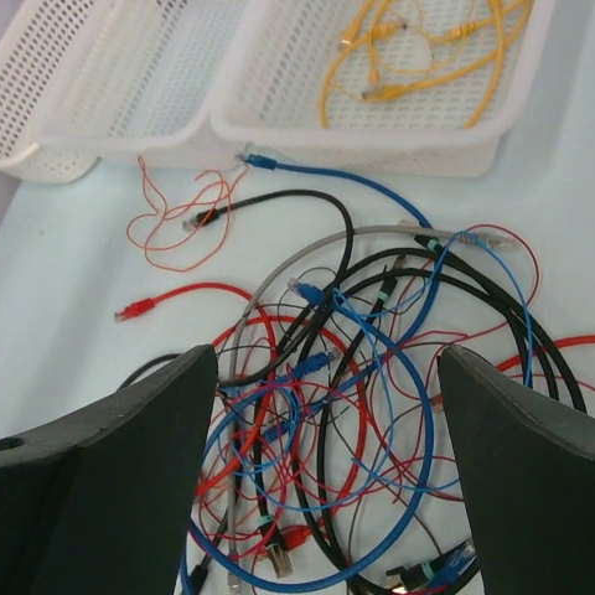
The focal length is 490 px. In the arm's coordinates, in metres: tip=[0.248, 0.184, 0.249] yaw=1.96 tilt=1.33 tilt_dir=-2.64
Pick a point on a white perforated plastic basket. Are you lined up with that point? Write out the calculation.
White perforated plastic basket: at (414, 133)
Spot straight below the gripper: (469, 445)
Gap right in the picture ≈ 0.006 m, ignoring height (the point only appears left of the landing spot because of the viewpoint)
Gap up in the picture ≈ 0.192 m
Picture right, in the arm's axes = (cos(yaw), sin(yaw)) = (cos(1.96), sin(1.96)) = (-0.379, 0.925)
Picture up, in the arm's axes = (-sin(yaw), cos(yaw)) = (-0.925, -0.379)
Move = gap right · picture right + gap up · picture up = 0.006 · (-0.379, 0.925) + 0.192 · (-0.925, -0.379) = (-0.180, -0.067) m
Goal = tip + move = (0.248, 0.184) + (-0.180, -0.067) = (0.068, 0.117) m
Length of the move = √((-0.180)² + (-0.067)²) = 0.192 m
Lined up (within 0.02 m)? 0.192 ≥ 0.02, so no
